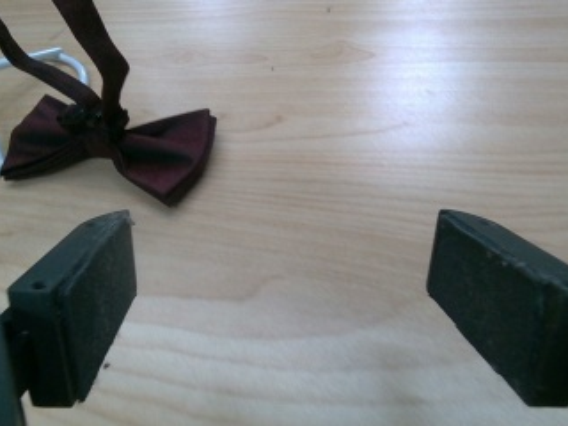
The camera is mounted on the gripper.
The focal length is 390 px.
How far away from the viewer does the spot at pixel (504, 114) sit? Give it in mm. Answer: 199 mm
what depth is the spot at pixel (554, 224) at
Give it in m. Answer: 0.161 m
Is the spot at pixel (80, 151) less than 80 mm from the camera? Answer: no
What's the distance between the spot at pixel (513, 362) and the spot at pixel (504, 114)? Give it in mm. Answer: 160 mm
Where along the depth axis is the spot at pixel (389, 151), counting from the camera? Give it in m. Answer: 0.192 m
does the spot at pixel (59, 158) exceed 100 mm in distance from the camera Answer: yes
